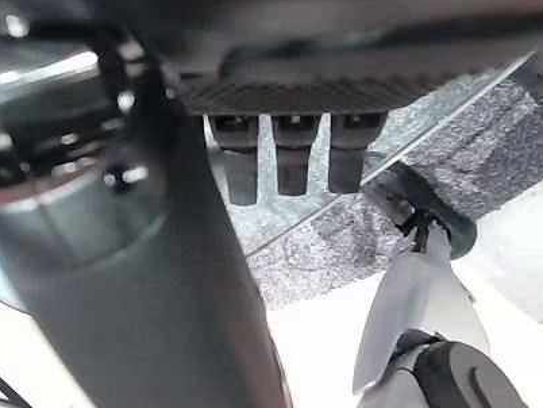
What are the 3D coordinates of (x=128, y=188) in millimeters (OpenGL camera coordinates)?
(-18, 2, -50)

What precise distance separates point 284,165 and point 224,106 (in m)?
0.095

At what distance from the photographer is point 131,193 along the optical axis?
50mm

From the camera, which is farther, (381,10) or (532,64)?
(532,64)

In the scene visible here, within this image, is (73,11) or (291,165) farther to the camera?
(291,165)

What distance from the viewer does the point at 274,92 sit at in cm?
6.8

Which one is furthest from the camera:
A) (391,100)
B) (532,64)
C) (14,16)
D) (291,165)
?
(532,64)

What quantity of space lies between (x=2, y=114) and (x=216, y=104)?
0.106 ft

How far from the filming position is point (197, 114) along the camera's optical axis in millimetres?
70

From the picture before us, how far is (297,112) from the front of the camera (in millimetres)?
78

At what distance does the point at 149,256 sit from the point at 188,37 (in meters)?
0.029

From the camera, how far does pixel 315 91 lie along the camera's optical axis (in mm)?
68

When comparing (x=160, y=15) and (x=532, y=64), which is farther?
(x=532, y=64)

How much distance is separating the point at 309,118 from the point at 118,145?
3.50 inches

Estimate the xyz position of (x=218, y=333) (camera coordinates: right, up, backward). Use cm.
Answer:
(-0.9, -2.1, -6.4)

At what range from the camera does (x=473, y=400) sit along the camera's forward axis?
0.249 metres

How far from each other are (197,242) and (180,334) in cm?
1.4

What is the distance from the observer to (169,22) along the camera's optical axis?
52mm

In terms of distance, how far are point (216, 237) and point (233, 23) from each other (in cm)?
2.9

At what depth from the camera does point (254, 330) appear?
2.86 inches

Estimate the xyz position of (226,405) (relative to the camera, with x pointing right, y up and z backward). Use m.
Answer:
(-0.008, -0.035, -0.069)

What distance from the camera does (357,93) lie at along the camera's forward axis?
6.9 centimetres

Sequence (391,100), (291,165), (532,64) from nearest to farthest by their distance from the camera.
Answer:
(391,100), (291,165), (532,64)
